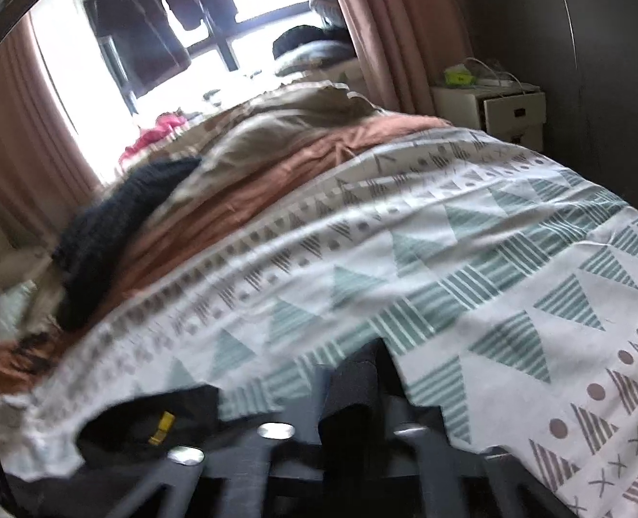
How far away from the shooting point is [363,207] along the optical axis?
425 mm

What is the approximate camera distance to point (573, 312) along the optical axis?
194 millimetres

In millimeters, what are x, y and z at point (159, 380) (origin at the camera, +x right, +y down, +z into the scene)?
(-215, 151, 330)

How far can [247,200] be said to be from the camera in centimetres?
58.8

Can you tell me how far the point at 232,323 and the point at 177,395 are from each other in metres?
0.116

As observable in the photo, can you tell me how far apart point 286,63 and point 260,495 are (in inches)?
62.61

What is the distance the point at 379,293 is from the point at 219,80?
1.948m

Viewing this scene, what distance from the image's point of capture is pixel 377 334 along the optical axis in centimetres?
26.7

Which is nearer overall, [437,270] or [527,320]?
[527,320]

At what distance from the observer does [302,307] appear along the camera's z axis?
33.0cm

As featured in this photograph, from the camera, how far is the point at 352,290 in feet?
1.045

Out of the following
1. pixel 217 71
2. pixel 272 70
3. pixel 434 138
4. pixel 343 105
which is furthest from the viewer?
pixel 217 71

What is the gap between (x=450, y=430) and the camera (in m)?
0.174

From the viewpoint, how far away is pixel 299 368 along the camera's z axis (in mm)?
271

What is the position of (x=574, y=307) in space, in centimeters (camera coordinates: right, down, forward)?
(23.4, 3.6, 19.6)

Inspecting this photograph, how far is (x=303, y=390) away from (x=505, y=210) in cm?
31.7

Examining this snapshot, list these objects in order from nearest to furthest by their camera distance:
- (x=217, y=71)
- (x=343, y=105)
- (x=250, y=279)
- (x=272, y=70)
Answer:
(x=250, y=279), (x=343, y=105), (x=272, y=70), (x=217, y=71)

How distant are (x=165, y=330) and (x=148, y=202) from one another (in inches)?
15.92

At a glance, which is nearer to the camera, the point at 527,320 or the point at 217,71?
the point at 527,320

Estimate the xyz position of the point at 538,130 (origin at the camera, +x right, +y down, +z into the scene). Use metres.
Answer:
(0.940, -0.615, 0.962)

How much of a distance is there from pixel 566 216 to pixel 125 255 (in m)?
0.829

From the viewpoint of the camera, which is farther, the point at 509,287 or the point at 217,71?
the point at 217,71

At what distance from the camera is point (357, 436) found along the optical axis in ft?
0.249
